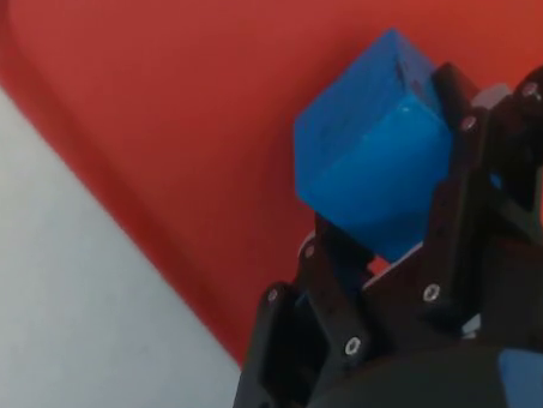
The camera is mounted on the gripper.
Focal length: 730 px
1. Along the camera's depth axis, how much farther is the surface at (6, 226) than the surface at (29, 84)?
44 mm
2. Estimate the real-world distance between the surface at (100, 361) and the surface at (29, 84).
155 mm
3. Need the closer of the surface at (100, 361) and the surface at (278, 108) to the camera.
the surface at (278, 108)
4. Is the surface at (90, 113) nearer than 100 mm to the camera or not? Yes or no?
no
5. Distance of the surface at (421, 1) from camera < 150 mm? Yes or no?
no
